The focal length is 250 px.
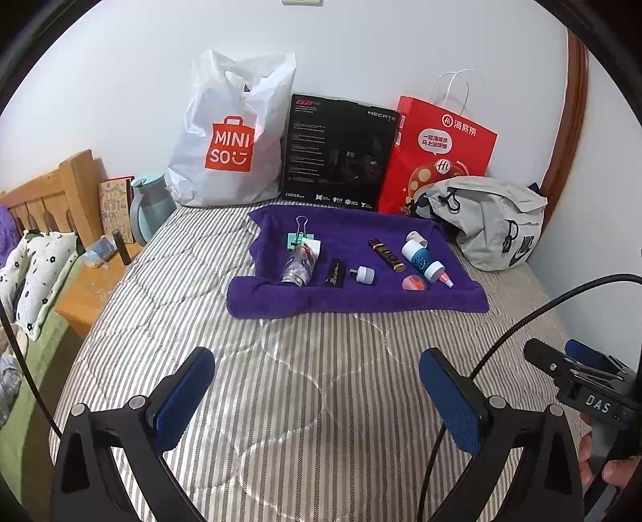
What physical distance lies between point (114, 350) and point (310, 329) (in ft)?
0.834

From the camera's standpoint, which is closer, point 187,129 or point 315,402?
point 315,402

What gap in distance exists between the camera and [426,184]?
17.61 inches

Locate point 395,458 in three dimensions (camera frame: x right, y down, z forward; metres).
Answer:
(0.076, 0.174, 0.184)

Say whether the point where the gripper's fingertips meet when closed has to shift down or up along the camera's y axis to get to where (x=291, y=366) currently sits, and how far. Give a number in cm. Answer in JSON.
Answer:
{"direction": "down", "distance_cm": 5.9}

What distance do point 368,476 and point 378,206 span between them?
1.623 ft

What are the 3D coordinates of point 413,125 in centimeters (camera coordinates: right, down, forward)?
(18.0, -28.9, 37.2)

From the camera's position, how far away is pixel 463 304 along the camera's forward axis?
329 mm

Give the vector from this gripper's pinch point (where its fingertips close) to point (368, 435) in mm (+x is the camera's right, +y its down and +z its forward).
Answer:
(51, 117, 72)

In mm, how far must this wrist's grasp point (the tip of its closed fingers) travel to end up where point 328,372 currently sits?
138

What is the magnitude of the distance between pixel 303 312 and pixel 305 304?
0.016 metres

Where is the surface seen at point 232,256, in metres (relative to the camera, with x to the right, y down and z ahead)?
(-0.133, -0.036, 0.369)

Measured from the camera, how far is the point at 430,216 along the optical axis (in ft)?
1.637

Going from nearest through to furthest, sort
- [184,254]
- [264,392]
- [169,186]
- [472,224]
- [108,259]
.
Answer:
[264,392]
[184,254]
[472,224]
[169,186]
[108,259]

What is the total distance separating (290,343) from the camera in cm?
27.3

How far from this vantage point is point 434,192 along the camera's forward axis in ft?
1.408

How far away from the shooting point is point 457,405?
2.77 inches

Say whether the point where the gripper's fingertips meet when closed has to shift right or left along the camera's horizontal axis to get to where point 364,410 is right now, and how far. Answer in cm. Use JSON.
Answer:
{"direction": "right", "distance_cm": 4.9}

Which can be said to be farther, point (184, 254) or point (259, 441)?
point (184, 254)

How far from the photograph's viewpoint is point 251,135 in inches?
14.27

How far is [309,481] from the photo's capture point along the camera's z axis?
6.45 inches

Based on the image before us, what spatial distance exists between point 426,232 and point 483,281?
155 mm

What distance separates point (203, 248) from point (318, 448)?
1.103ft

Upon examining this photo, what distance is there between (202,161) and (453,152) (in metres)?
0.490

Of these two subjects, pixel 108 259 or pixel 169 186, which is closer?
pixel 169 186

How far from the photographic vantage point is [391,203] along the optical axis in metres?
0.495

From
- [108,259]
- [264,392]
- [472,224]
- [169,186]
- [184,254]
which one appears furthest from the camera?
[108,259]
